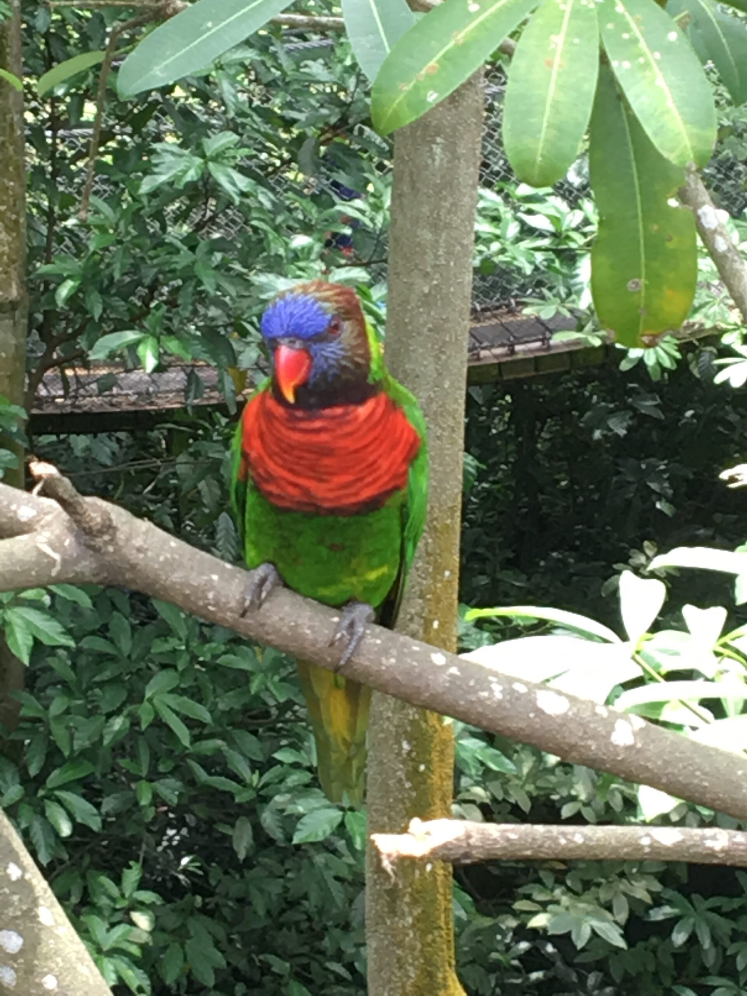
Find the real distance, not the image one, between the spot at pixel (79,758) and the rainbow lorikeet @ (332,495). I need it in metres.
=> 0.294
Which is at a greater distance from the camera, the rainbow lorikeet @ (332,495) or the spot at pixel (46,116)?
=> spot at pixel (46,116)
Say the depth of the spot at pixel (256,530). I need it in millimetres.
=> 770
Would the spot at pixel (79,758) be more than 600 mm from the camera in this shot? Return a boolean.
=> True
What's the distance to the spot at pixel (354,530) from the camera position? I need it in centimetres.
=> 75.0
